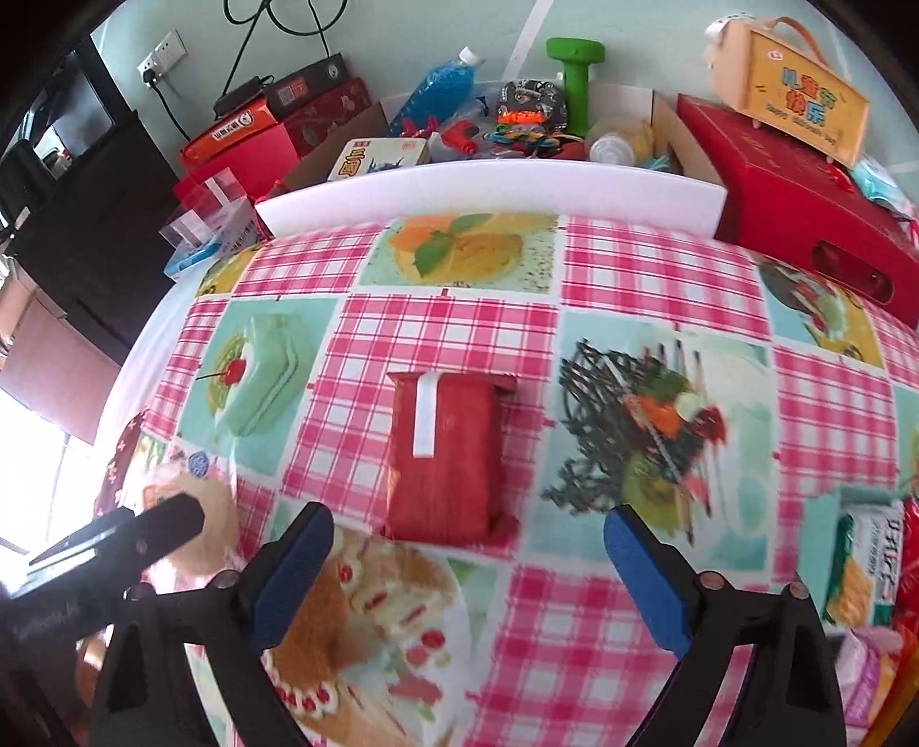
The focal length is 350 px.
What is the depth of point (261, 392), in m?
0.190
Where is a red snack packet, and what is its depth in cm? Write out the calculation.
Position in the image: (443, 454)
Edges: (444, 545), (452, 371)
Size in the image = sqrt((452 - 444)^2 + (545 - 371)^2) = 174 px
Real size: about 6.7 cm
Distance from the camera = focal length * real size / size in the image = 350 * 6.7 / 174 = 13.5 cm
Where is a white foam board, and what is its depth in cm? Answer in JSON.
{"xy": [489, 184], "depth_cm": 21.0}
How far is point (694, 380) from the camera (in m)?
0.143
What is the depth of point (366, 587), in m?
0.136
